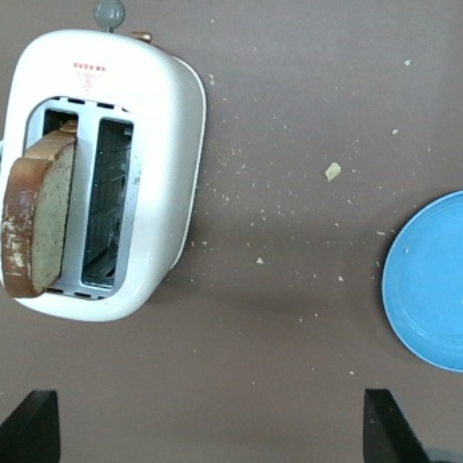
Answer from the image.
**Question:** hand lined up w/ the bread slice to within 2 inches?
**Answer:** No

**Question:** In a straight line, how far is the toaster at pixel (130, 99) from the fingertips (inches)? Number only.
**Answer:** 10.2

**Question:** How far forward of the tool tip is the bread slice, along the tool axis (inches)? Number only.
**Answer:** 6.2

